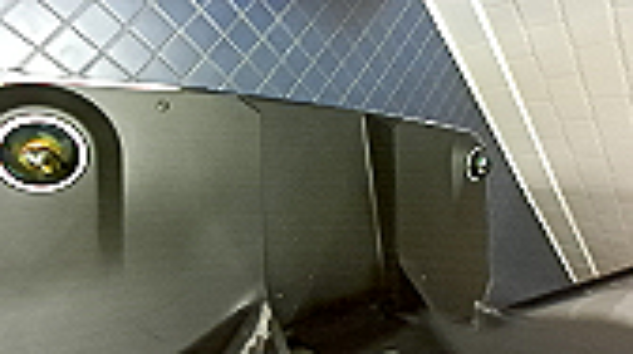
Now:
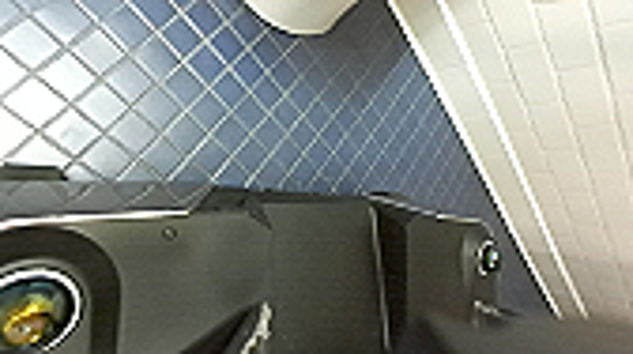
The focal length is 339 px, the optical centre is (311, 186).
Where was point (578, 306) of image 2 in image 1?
[578, 241]
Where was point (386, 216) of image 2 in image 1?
[374, 119]
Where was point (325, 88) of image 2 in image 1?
[318, 13]
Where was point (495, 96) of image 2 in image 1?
[494, 21]
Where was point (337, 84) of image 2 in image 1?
[330, 10]
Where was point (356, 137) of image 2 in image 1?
[352, 65]
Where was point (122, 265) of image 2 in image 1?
[121, 128]
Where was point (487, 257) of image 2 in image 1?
[476, 163]
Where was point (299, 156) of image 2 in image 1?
[295, 82]
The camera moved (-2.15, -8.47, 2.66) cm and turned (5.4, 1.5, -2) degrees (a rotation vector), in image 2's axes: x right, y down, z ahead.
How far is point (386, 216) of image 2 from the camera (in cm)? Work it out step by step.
In image 1: (374, 119)
Lens distortion: small
With the camera's turn undone = (374, 119) rotated by (-5.4, -1.5, 2) degrees = (366, 154)
Parallax in y = 154 − 216 = -62 px
Pixels from centre = 154 − 186 = -32 px
Depth = (focal length × move down − pixels from centre × move ahead) / parallax = (339 × (-8.47) − (-32) × 2.66) / (-62) = (-2871.33 − (-85.12)) / (-62) = -2786.21 / (-62) = 44.9 cm
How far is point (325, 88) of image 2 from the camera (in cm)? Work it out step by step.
In image 1: (318, 13)
Lens distortion: small
With the camera's turn undone = (318, 13) rotated by (-5.4, -1.5, 2) degrees = (314, 52)
Parallax in y = 52 − 88 = -36 px
Pixels from centre = 52 − 186 = -134 px
Depth = (focal length × move down − pixels from centre × move ahead) / parallax = (339 × (-8.47) − (-134) × 2.66) / (-36) = (-2871.33 − (-356.44)) / (-36) = -2514.89 / (-36) = 69.9 cm
